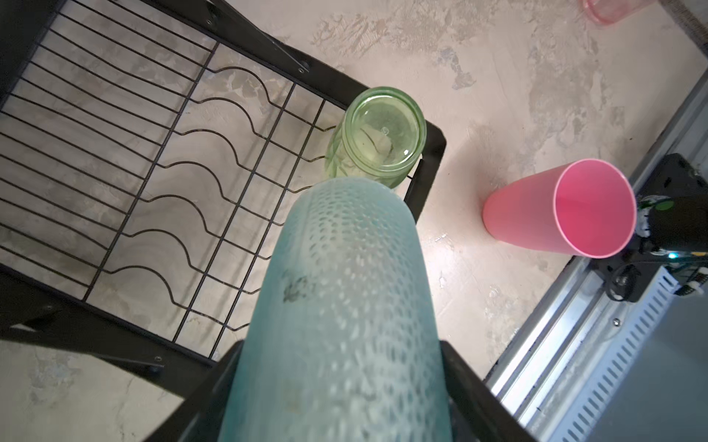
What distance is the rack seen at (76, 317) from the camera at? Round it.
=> Maybe 0.21 m.
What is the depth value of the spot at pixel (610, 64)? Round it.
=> Estimated at 0.35 m.
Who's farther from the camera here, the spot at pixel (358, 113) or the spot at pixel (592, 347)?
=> The spot at pixel (592, 347).
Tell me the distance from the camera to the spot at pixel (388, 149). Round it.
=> 0.18 m or so.
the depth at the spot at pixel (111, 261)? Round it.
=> Looks like 0.24 m.
